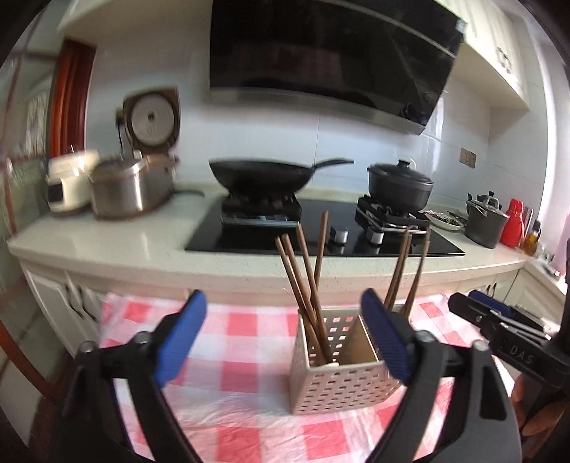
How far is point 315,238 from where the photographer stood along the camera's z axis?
0.54 m

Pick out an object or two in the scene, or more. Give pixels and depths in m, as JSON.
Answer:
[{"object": "white perforated utensil caddy", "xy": [338, 382], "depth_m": 0.180}, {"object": "black hob", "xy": [307, 218], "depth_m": 0.660}, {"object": "lidded pot", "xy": [399, 185], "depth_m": 0.586}, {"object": "rice cooker", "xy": [131, 182], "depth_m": 0.500}, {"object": "red-checked tablecloth", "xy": [231, 410], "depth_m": 0.221}, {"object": "wok", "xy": [260, 174], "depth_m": 0.499}]

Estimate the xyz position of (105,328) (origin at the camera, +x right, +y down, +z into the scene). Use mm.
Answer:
(-357, 192, 296)

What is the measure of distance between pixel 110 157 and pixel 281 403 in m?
0.74

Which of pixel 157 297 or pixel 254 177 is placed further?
pixel 254 177

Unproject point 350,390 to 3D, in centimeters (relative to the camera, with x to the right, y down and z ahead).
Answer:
(7.4, 17.8, 19.3)

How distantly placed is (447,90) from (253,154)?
1130 mm

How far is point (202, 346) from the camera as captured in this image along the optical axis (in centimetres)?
32.0

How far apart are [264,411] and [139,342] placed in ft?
0.85

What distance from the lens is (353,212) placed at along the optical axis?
2.538 ft

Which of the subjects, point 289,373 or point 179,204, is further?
point 179,204

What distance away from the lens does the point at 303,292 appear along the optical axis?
22.4 centimetres

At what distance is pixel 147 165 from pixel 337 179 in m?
0.76

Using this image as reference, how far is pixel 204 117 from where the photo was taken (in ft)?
2.53

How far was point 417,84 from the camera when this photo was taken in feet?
1.96

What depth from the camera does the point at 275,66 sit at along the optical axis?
0.59 m

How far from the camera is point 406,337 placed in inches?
3.01

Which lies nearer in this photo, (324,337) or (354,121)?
(324,337)
